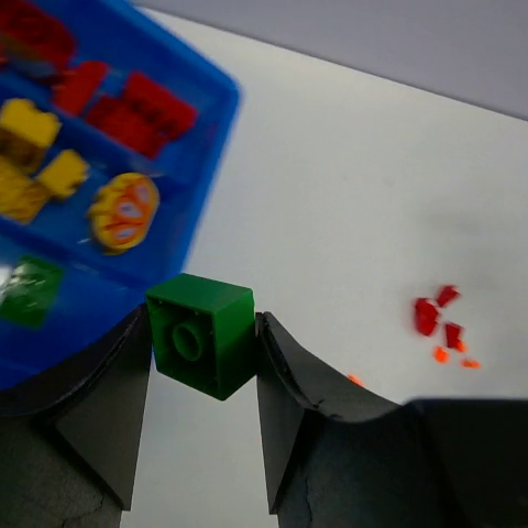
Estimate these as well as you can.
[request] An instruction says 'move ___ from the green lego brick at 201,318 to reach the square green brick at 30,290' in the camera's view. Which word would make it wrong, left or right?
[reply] right
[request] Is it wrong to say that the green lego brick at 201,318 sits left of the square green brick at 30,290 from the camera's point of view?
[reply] yes
